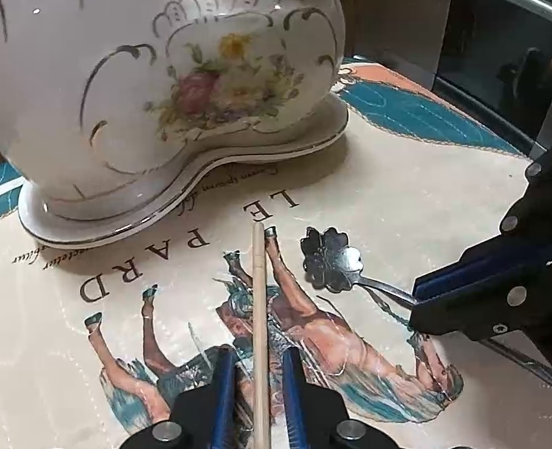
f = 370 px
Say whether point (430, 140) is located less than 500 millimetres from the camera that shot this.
yep
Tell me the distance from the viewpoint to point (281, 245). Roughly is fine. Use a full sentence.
Looking through the camera, point (281, 245) is about 164 millimetres away.
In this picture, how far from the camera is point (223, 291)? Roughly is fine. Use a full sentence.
The range from the camera to point (223, 291) is 145 millimetres.
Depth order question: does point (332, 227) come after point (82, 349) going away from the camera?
yep
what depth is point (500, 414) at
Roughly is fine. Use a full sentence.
Point (500, 414) appears at a camera distance of 107 millimetres.
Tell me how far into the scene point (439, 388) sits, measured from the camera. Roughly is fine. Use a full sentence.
Point (439, 388) appears at a camera distance of 116 millimetres.
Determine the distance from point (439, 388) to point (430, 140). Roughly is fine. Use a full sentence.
Going straight from point (439, 388) to point (430, 140) covers 165 millimetres.
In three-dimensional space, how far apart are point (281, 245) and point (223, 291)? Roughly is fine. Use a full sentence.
A straight line from point (281, 245) to point (223, 291) would be 35 millimetres long.
